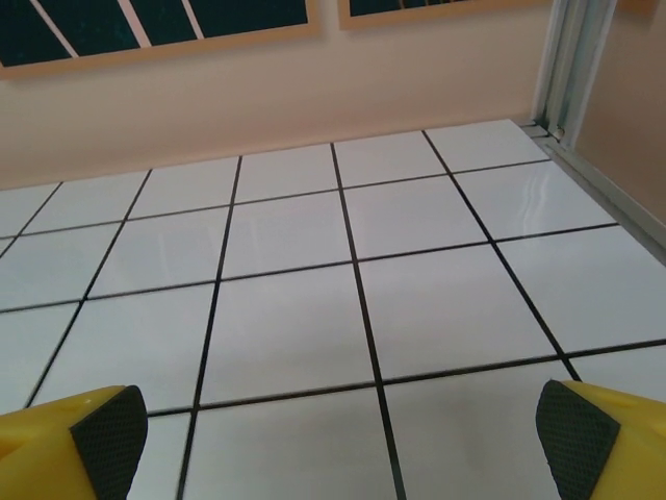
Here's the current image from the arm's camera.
Is the spot at pixel (x=78, y=63) more in the foreground than the spot at pixel (x=262, y=336)?
=> No.
Give me the depth of the spot at pixel (x=220, y=198). Tell me briefly.
=> Looks like 0.384 meters.
Looking at this photo, what's the depth of the spot at pixel (x=186, y=155)? Answer in a sentence.
=> The spot at pixel (x=186, y=155) sits about 0.463 meters away.
Please report the distance between the lens and the spot at pixel (x=560, y=393). Tell me briefly.
=> Depth: 0.084 meters.
